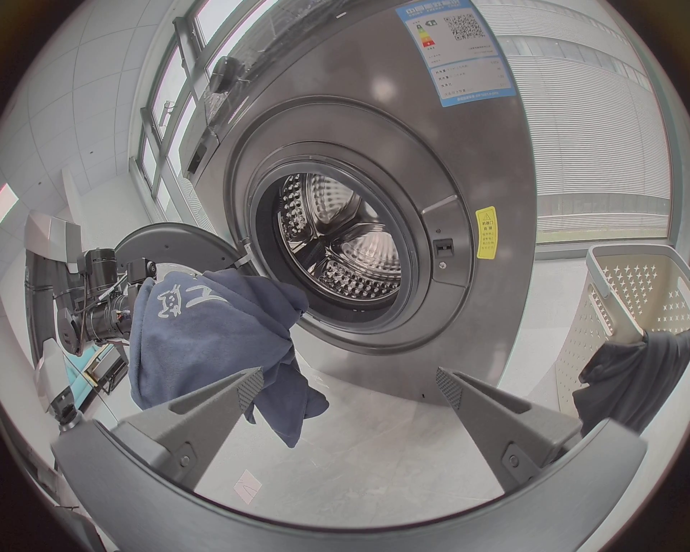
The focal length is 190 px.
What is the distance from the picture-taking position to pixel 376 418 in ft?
1.47

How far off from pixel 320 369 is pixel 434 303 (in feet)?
1.79

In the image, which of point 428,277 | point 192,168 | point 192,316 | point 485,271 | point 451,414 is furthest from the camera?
point 451,414

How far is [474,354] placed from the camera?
248 millimetres

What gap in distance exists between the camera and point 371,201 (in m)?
0.20

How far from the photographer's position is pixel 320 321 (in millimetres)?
415

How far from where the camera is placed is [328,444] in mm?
416

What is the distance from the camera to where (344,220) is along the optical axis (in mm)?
570

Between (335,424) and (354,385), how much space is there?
140 millimetres

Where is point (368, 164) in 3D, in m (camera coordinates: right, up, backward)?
(0.023, 0.118, -0.180)

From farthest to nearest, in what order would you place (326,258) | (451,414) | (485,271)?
(326,258), (451,414), (485,271)

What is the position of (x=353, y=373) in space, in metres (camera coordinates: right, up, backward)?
(0.020, -0.285, -0.507)

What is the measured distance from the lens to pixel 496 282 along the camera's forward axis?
17.3 cm

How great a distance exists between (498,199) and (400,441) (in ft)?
1.78

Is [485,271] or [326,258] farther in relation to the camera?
[326,258]

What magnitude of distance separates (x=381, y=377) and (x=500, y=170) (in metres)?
0.48

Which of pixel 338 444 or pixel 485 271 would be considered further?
pixel 338 444

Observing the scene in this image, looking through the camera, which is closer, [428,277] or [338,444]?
[428,277]

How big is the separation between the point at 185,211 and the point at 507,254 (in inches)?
115.55

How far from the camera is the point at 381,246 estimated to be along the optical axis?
1.829 ft

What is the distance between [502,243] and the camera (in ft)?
0.49

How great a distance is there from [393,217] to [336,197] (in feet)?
1.29

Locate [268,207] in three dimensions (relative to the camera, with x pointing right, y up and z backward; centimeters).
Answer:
(-14.8, 13.0, -32.9)
